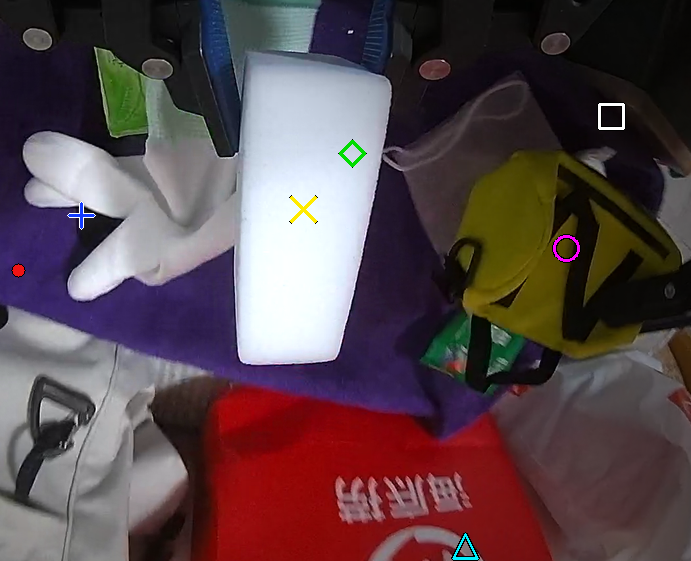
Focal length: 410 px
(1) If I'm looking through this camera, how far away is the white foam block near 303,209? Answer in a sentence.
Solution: The white foam block near 303,209 appears at a camera distance of 9 cm.
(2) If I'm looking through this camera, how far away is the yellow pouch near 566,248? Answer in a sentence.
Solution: Along the camera's viewing axis, the yellow pouch near 566,248 is 15 cm out.
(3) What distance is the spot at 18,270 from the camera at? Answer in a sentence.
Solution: The depth of the spot at 18,270 is 15 cm.
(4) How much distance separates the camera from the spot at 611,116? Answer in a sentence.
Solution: From the lens, the spot at 611,116 is about 15 cm away.
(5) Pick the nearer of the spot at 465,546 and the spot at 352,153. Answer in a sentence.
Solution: In the depth comparison of the spot at 465,546 and the spot at 352,153, the closer one is the spot at 352,153.
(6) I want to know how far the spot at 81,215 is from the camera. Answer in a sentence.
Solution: By my estimate, the spot at 81,215 is 17 cm from the camera.
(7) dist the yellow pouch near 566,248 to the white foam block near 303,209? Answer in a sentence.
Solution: The distance from the yellow pouch near 566,248 to the white foam block near 303,209 is 11 cm.
